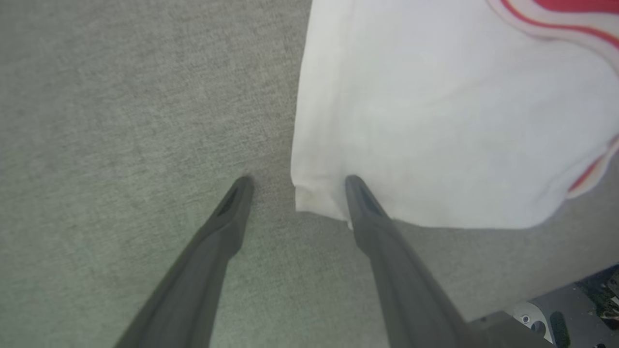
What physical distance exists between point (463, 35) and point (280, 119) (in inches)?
3.32

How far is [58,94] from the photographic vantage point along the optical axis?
10.1 centimetres

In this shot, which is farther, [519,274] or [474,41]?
[519,274]

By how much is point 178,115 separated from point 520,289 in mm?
192

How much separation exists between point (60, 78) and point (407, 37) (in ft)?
0.505

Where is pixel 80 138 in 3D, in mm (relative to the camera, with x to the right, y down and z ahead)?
(-101, -12, 102)

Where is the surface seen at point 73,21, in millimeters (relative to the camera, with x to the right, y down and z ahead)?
(-106, -66, 101)

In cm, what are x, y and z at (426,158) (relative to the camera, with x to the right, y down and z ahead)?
(5.1, -0.4, 10.3)

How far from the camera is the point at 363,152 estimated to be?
0.335 feet

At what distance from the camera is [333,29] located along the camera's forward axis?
3.86 inches

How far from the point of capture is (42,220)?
0.342 ft

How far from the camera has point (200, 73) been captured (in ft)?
0.330

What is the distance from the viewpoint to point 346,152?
102 mm

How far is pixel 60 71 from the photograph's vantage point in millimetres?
101

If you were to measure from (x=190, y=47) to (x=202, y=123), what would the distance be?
0.033 metres

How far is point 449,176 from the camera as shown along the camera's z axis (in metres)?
0.104

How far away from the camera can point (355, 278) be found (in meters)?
0.112

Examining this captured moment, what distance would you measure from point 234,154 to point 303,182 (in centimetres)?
3.2
